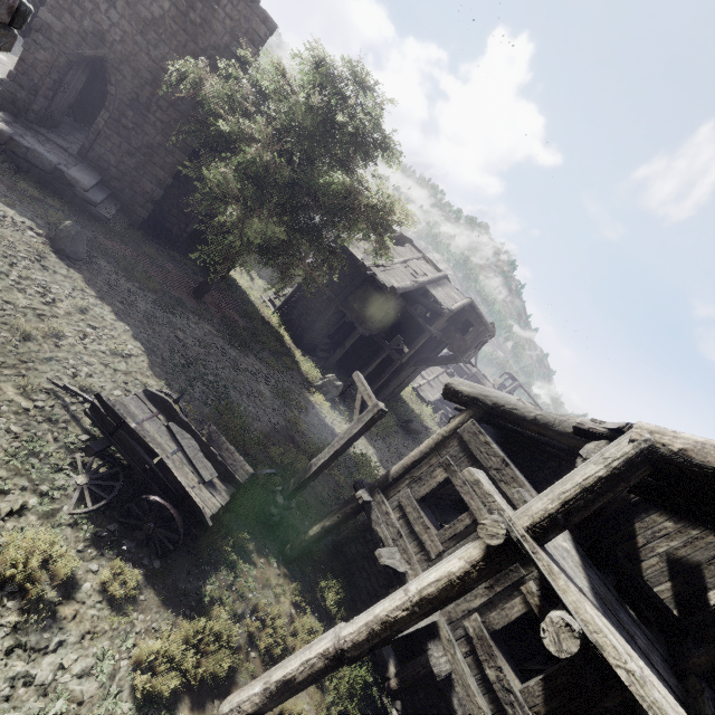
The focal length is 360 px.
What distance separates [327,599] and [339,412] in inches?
425

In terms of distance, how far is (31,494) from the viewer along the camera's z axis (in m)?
5.62

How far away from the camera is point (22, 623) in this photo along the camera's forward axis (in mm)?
4492

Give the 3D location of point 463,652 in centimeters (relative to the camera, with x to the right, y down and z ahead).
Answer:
(178, 499, 604)

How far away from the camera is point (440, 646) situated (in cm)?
618

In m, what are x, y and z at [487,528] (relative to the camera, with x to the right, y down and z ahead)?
(1.44, 1.90, 3.96)

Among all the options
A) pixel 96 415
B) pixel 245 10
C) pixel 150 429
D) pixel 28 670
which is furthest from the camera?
pixel 245 10

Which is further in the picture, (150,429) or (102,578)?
(150,429)

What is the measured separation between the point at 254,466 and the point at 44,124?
17.1 meters

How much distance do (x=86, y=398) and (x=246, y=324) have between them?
1194cm

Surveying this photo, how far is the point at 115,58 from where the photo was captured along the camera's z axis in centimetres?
1420

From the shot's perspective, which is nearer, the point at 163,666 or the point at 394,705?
the point at 163,666

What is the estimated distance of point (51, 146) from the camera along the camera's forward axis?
14641 millimetres

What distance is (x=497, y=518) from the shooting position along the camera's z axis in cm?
395

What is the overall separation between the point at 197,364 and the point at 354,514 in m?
7.43

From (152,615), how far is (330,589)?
4.62 meters

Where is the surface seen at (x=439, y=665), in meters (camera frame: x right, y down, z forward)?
(1.33, 5.00, 5.81)

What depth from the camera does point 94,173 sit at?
51.1 feet

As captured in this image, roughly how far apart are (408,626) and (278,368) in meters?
14.0

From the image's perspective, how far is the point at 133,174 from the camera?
1647cm

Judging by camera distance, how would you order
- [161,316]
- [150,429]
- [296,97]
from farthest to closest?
[161,316]
[296,97]
[150,429]

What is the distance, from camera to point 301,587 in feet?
27.7

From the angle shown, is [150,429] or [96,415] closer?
[96,415]
